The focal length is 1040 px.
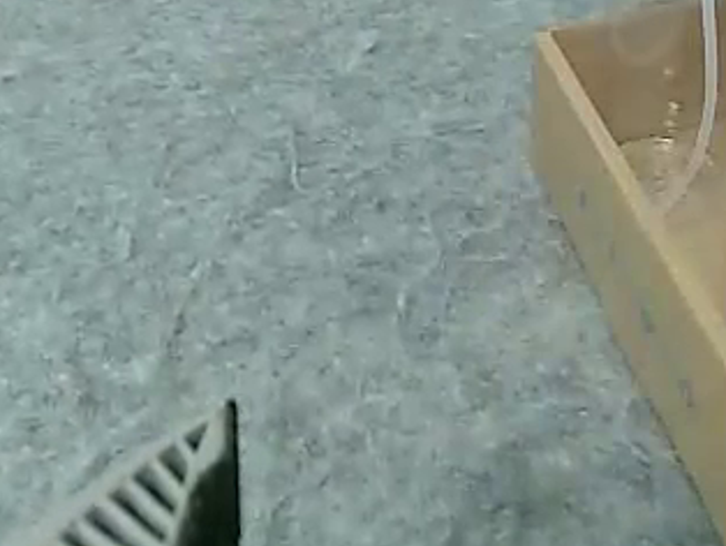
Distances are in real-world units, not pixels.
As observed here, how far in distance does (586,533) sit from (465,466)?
0.034m

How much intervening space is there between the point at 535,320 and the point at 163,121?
155 millimetres

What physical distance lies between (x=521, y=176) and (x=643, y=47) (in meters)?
0.054

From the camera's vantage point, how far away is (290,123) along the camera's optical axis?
36.2cm

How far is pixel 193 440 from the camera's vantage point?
0.378ft

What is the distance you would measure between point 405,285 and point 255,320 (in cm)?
4.6

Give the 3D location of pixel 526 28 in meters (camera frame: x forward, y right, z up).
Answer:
(0.389, 0.061, 0.091)

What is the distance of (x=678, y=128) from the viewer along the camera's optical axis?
13.72 inches

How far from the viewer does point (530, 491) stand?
26.7 cm

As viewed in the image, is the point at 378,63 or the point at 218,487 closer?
the point at 218,487

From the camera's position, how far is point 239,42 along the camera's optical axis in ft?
1.294

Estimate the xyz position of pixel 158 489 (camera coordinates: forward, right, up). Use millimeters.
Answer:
(105, -21, -22)

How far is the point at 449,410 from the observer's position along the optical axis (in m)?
0.284

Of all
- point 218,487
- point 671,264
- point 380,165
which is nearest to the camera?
point 218,487

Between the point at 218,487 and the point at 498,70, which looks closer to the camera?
the point at 218,487

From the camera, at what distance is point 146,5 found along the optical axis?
0.414 metres

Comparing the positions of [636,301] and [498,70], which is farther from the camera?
[498,70]

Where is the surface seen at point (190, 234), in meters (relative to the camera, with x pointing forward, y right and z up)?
(0.334, -0.055, 0.012)

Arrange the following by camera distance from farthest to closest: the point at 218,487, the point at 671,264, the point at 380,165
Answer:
the point at 380,165 → the point at 671,264 → the point at 218,487

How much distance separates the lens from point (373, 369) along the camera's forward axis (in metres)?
0.295

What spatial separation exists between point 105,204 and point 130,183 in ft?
0.037

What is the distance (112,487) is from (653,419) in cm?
20.0

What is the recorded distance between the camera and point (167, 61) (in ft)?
1.280
